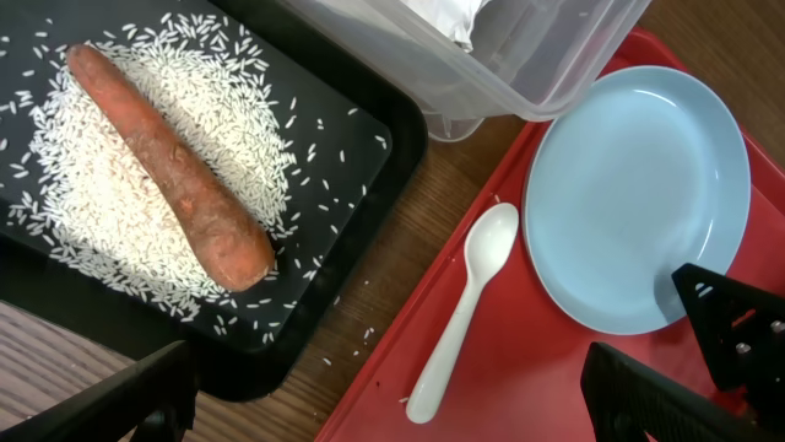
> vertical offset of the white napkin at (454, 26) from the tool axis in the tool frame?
up by 7.3 centimeters
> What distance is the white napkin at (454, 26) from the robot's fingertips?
~19.1 centimeters
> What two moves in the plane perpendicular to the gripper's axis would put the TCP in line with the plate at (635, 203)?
right by 18.0 centimeters / down by 4.4 centimeters
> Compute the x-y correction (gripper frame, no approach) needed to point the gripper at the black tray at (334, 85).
left by 3.5 centimeters / up by 4.1 centimeters
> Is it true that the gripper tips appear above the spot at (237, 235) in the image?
no
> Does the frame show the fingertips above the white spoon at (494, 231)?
no
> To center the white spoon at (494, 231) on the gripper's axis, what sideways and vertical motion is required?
right by 6.7 centimeters / down by 4.8 centimeters
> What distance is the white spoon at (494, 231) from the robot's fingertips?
~18.1 centimeters
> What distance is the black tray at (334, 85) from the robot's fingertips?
~18.5 centimeters
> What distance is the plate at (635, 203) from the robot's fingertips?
~27.1 centimeters
